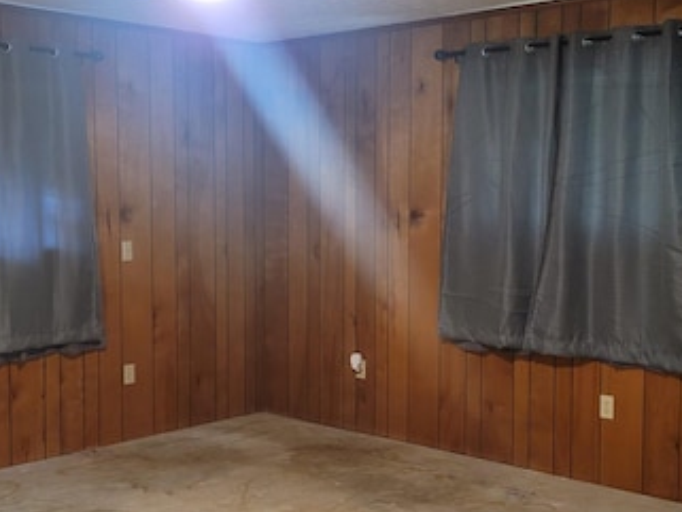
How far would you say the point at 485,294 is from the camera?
4.70 m

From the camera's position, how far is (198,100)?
5.46 metres

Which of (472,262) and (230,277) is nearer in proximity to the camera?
(472,262)

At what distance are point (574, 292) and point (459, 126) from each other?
103cm

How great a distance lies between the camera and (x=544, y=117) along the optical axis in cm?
443

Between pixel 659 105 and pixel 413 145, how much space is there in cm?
139

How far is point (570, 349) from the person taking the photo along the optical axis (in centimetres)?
439

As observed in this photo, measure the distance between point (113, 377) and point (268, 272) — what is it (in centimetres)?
120

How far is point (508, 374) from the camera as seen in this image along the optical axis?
472 centimetres

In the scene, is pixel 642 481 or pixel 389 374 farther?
pixel 389 374

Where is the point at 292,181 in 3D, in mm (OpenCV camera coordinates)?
(-295, -445, 5655)

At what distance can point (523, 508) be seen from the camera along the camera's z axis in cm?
404

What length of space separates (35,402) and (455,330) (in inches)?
85.5

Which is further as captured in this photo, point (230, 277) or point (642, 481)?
point (230, 277)

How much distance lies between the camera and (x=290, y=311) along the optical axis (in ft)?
18.7

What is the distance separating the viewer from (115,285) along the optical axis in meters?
5.06

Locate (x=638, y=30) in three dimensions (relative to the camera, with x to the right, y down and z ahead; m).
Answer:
(1.29, -0.98, 4.15)

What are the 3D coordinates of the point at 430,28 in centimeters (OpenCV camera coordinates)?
(46, -118, 494)

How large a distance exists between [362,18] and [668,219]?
1.86m

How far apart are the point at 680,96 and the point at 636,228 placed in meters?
0.58

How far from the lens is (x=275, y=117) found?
5720 millimetres
